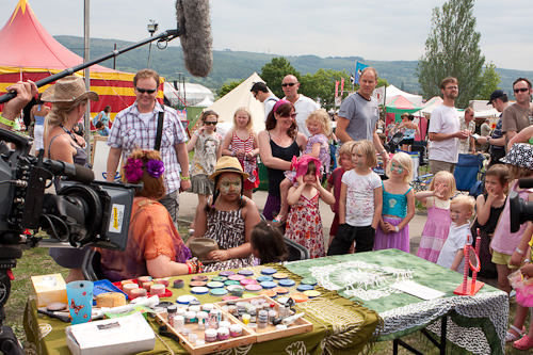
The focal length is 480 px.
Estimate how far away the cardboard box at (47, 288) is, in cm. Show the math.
Endpoints: (32, 287), (66, 283)
Actual span ≈ 15.4 cm
Span in pixels = √((66 - 32)² + (287 - 283)²) = 34 px
Distance = focal length × actual span / span in pixels = 480 × 15.4 / 34 = 217.4 cm
